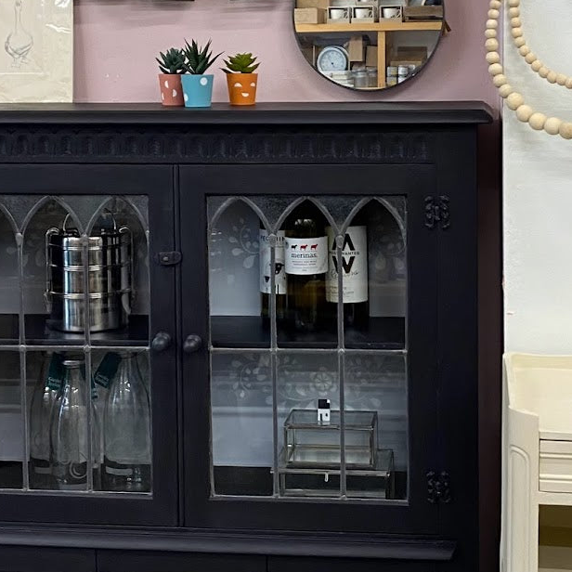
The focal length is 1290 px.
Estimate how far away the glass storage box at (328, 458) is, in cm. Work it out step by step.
Edges: (278, 453), (393, 453)
Actual span ≈ 22.4 cm
Span in pixels = 393 - 278 = 115 px
Depth = focal length × actual span / span in pixels = 1290 × 22.4 / 115 = 251.3 cm
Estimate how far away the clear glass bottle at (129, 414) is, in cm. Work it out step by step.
Edges: (126, 353), (126, 491)
Actual span ≈ 27.7 cm
Span in pixels = 491 - 353 = 138 px
Depth = focal length × actual span / span in pixels = 1290 × 27.7 / 138 = 258.9 cm
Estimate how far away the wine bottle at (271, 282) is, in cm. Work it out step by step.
Edges: (279, 230), (279, 323)
Actual span ≈ 18.1 cm
Span in pixels = 323 - 230 = 93 px
Depth = focal length × actual span / span in pixels = 1290 × 18.1 / 93 = 251.1 cm
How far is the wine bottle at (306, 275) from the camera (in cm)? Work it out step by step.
Edges: (306, 202), (306, 333)
Actual span ≈ 25.3 cm
Span in pixels = 333 - 202 = 131 px
Depth = focal length × actual span / span in pixels = 1290 × 25.3 / 131 = 249.1 cm
